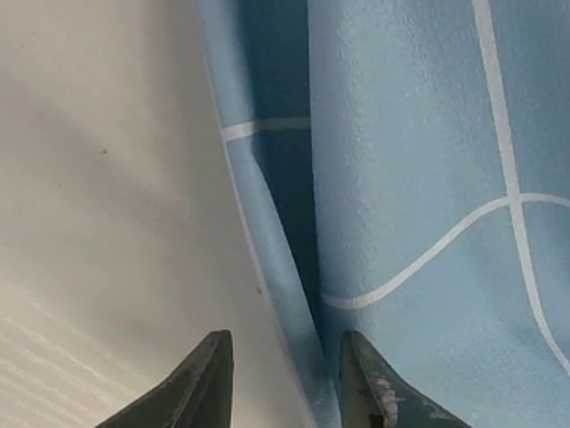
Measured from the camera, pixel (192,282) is 170 mm away.
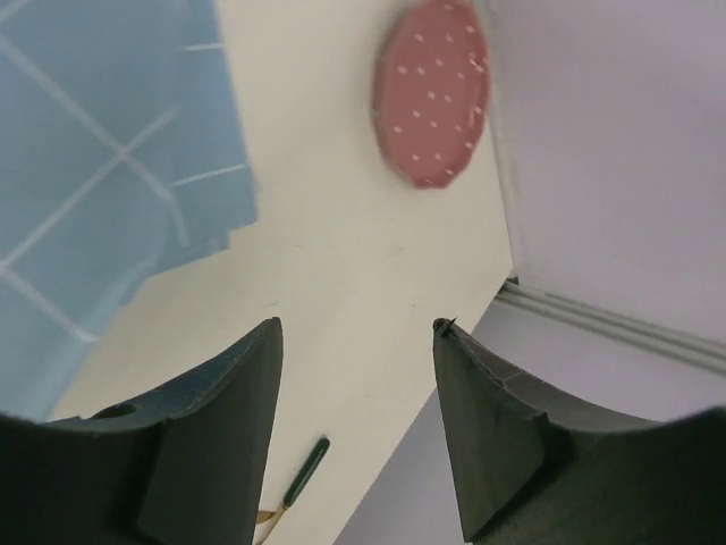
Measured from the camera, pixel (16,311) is 257 mm away.
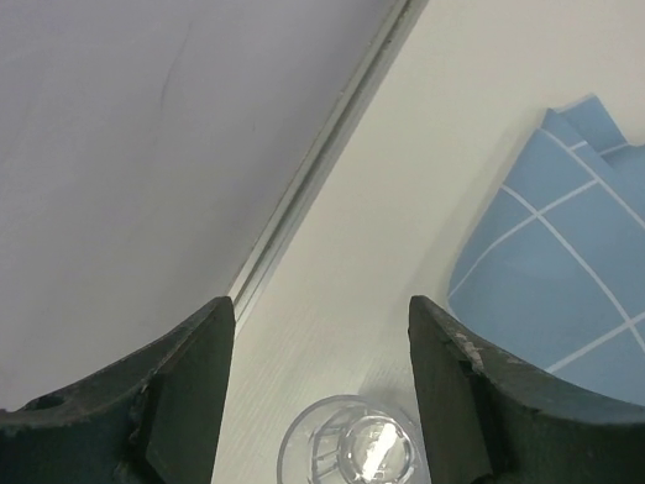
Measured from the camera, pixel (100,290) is 332 mm away.
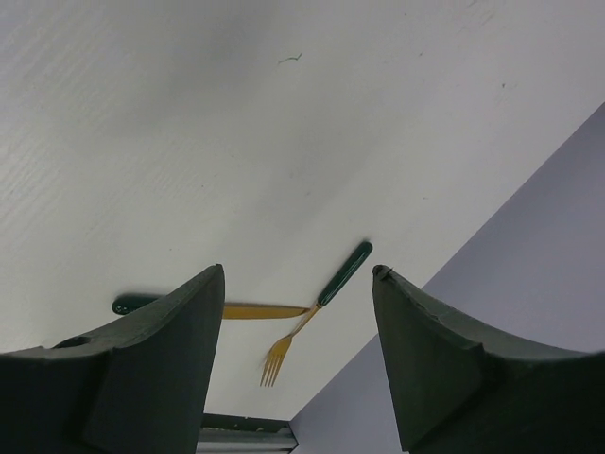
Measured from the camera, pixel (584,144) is 538 mm away.
